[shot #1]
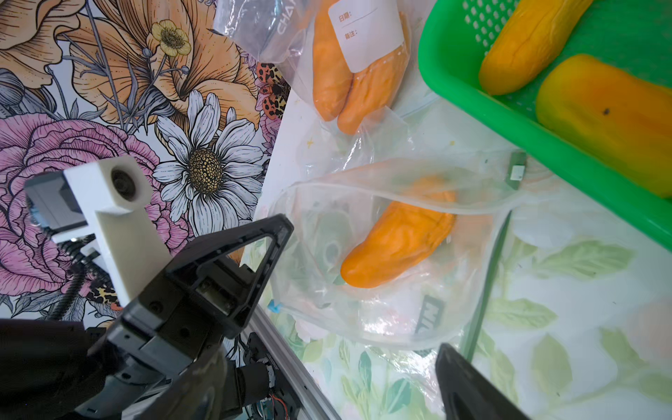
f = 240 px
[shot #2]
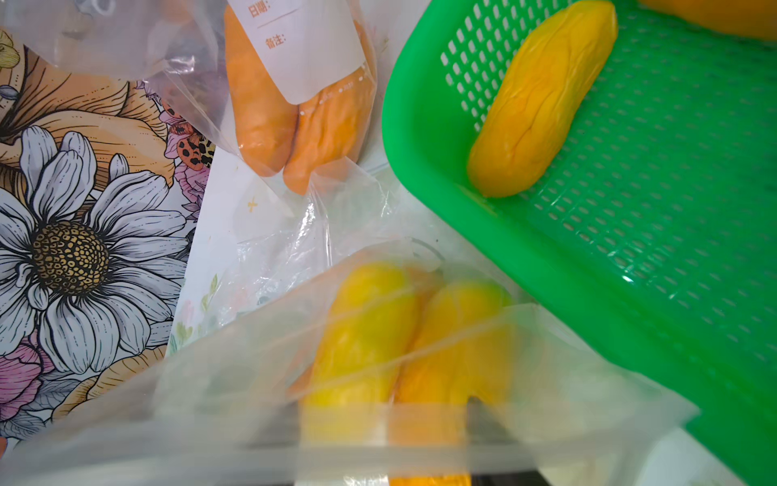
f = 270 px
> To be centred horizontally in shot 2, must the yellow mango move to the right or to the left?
Left.
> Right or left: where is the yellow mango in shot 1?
Right.
